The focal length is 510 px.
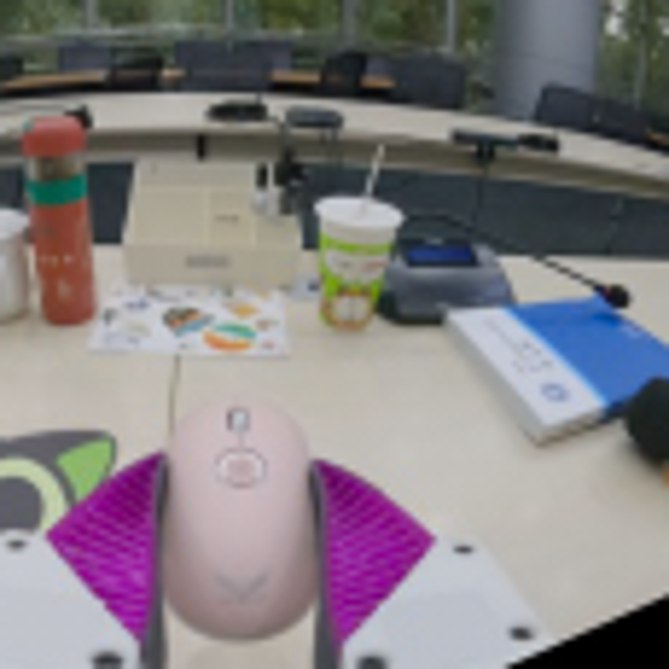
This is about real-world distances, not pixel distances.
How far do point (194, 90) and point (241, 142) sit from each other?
106.7 centimetres

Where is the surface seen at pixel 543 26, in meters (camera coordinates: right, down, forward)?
(1.807, -2.328, 3.257)

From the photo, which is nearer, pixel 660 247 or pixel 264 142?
pixel 264 142

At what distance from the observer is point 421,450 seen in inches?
16.87

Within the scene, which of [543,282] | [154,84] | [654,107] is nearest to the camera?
[543,282]

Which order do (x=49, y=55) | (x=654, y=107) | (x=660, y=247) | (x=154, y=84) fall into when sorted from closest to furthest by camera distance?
1. (x=154, y=84)
2. (x=660, y=247)
3. (x=49, y=55)
4. (x=654, y=107)

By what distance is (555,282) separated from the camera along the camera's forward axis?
0.770 meters

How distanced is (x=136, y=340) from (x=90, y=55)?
4.144 meters

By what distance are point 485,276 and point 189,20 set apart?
4.843 meters

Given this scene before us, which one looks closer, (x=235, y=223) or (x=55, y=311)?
(x=55, y=311)

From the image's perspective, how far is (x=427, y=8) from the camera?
4785 mm

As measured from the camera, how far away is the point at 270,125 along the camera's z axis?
1518 mm

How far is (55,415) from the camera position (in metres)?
0.389

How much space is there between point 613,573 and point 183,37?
5241 mm

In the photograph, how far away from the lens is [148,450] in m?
0.380

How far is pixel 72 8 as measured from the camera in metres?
3.674

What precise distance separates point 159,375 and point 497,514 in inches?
12.87

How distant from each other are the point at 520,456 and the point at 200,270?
0.421 m

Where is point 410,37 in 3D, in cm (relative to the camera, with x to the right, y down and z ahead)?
(97.1, -320.6, 492.1)

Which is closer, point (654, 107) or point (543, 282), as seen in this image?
point (543, 282)

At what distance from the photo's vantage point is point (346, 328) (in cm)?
56.2

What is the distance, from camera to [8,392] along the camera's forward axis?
1.303 ft

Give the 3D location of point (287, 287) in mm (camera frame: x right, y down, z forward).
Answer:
(-58, -58, 640)
